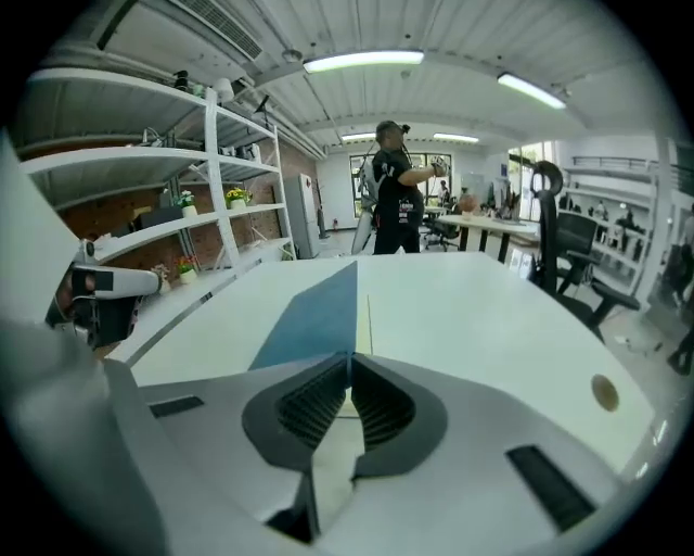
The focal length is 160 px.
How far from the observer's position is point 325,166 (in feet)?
15.591

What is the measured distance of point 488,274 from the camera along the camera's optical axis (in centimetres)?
33.2

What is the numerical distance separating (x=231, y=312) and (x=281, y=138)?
3.964 meters

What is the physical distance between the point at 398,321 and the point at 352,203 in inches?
219.16

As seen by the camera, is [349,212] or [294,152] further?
[349,212]

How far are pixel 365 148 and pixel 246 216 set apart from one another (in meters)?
4.459

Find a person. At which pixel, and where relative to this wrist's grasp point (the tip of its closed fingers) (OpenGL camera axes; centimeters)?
[393, 186], offset (32.6, 69.8, -98.7)

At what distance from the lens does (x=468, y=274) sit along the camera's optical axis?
1.133 feet

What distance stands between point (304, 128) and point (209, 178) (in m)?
3.319

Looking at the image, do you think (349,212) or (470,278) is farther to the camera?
(349,212)

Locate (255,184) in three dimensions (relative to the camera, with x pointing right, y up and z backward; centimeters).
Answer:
(-142.1, 137.2, -210.6)

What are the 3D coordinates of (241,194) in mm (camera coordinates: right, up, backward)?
(-896, 663, -1143)

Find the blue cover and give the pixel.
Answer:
(316, 316)

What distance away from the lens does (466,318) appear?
0.219 m

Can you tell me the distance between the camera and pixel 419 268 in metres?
0.403

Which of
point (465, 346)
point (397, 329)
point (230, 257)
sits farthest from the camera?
point (230, 257)

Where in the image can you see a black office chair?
(552, 218)

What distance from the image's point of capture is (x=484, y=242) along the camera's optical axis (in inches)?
61.09

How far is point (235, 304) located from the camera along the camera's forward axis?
0.325 meters

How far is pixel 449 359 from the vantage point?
163 millimetres
